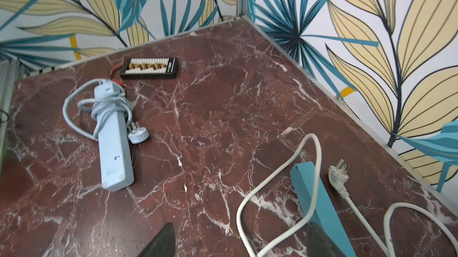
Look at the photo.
Question: If the teal power strip were picked up and set down at the plug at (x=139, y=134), which way would it have moved across the image: left or right?
Answer: Left.

Question: To place the teal power strip at the plug, would a person move it down or up in the picture?
Answer: Up.

Question: Would 6 cm of travel straight ahead put the fingertips further forward than the teal power strip? (Y/N)
Answer: N.

Question: Quick check: if the gripper pushes 40 cm straight ahead, do the fingertips stop short of the plug? (Y/N)
Answer: N.

